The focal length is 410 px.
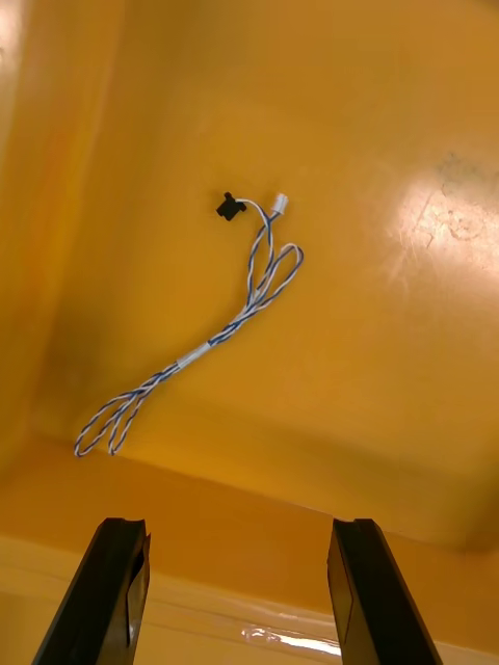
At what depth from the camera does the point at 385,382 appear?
0.733 feet

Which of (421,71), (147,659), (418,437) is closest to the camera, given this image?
(421,71)

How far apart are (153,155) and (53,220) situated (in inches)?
2.09

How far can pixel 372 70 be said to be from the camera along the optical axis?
0.576 ft

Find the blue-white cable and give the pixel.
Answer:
(222, 334)

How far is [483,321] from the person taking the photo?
213mm

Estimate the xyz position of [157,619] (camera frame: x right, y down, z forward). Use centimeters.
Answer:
(-3.8, 13.2, 18.6)

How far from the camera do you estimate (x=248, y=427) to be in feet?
0.75

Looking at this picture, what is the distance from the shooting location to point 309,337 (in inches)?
8.41

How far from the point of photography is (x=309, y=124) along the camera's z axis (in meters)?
0.18

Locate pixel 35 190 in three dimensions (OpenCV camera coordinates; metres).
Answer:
(-0.081, -0.056, 0.161)

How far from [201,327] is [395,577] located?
146 millimetres

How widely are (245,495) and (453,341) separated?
145 mm

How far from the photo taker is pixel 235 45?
17.1cm

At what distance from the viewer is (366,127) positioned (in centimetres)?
18.3

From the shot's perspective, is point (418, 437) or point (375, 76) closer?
point (375, 76)

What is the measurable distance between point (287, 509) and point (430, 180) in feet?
0.64

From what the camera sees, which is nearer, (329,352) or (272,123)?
(272,123)
